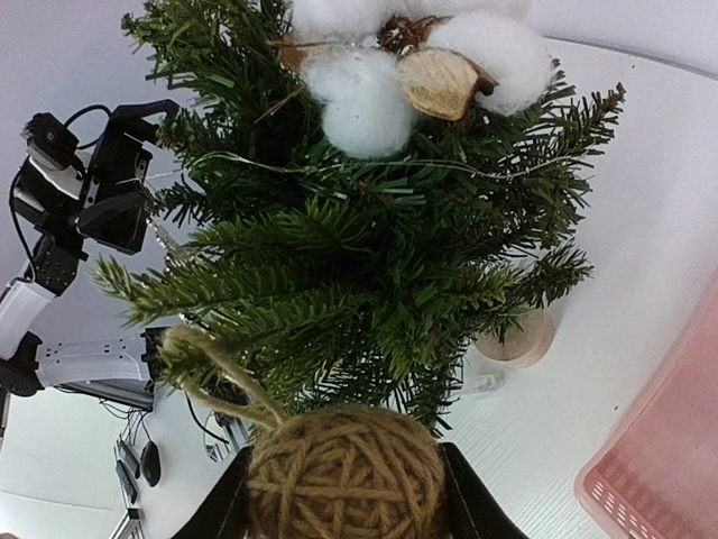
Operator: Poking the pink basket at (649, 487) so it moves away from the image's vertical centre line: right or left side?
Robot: left
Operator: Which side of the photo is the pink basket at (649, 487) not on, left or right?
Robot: left
